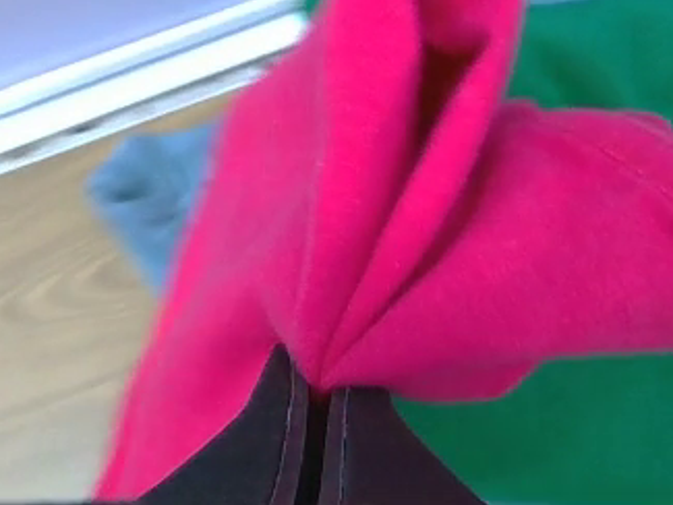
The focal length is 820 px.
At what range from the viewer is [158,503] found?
0.080m

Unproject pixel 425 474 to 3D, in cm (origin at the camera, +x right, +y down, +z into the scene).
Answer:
(1.0, 2.4, 8.6)

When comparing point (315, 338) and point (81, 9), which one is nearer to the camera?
point (315, 338)

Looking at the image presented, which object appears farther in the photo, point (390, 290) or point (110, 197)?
point (110, 197)

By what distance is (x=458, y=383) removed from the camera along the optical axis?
124 millimetres

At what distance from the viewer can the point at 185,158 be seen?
338 millimetres

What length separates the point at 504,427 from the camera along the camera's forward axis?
286mm

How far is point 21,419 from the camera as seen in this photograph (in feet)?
1.111

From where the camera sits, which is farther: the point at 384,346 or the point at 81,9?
the point at 81,9

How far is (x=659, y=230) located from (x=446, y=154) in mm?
42

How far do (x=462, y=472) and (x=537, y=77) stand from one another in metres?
0.146

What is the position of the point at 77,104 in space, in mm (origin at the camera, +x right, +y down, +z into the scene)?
(-116, -66, 367)

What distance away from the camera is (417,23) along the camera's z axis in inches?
4.48

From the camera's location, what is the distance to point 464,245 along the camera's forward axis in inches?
4.55

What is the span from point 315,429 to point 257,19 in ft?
0.988

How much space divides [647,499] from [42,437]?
0.775 ft

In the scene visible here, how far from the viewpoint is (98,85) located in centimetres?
36.9

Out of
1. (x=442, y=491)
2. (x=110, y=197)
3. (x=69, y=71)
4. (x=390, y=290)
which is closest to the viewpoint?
(x=442, y=491)

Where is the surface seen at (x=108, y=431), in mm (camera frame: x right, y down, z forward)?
(-93, 74, 336)

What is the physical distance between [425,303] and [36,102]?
0.989 ft

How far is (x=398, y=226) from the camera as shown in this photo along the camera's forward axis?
0.363 ft

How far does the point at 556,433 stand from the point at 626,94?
125mm

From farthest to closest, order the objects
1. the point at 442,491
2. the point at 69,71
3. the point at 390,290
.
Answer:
1. the point at 69,71
2. the point at 390,290
3. the point at 442,491
